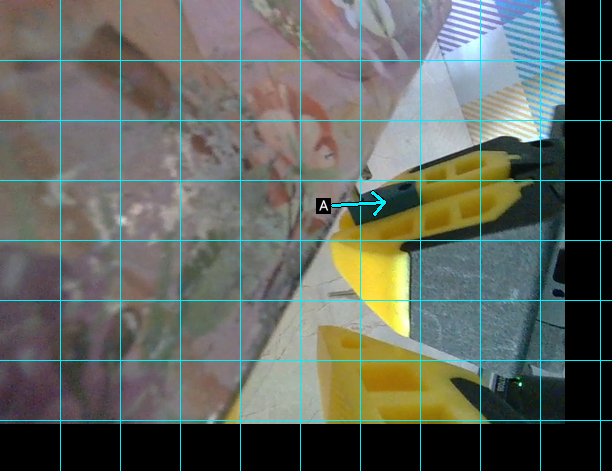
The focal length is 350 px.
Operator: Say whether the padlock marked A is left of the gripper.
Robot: No
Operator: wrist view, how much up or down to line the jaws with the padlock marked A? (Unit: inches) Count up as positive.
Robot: 1
